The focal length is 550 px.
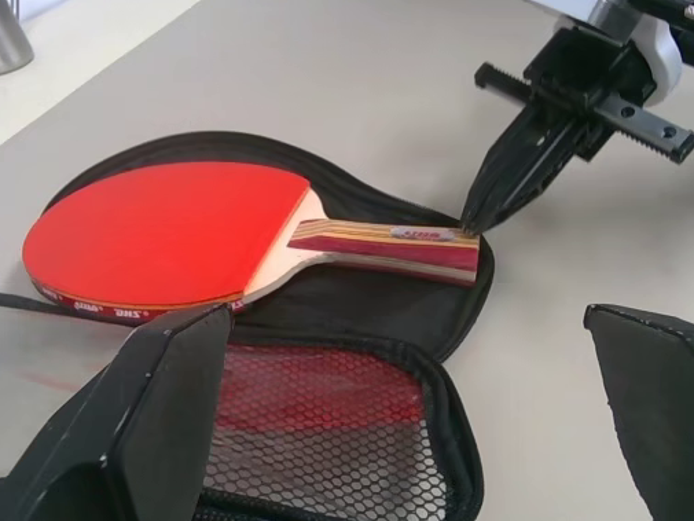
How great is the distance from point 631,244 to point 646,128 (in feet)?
0.312

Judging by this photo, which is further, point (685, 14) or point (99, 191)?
point (99, 191)

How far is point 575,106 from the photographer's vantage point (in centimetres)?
24.4

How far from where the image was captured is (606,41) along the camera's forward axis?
237 mm

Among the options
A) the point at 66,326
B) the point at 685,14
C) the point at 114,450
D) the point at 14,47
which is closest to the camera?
the point at 114,450

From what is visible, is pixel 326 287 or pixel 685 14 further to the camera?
pixel 326 287

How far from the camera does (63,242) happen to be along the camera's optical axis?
1.008 feet

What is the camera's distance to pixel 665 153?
0.748 ft

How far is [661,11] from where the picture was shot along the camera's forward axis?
0.676 feet

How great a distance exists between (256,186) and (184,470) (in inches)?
10.87

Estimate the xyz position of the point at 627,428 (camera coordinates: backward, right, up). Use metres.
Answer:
(-0.087, 0.047, -0.028)

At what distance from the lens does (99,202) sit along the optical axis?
33.9 centimetres

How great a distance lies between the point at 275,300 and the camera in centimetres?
28.7

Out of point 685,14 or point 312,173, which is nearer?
point 685,14

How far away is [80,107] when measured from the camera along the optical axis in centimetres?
49.5

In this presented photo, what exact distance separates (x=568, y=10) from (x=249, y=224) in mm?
190

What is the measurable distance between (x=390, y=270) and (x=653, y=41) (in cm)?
16.1

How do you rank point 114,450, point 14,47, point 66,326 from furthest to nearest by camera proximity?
point 14,47
point 66,326
point 114,450

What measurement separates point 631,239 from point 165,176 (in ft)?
0.955

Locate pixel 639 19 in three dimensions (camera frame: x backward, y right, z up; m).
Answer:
(-0.226, 0.124, 0.102)

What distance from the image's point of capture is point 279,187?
337mm

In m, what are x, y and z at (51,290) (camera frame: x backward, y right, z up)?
(-0.277, -0.150, -0.016)

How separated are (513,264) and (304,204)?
126mm
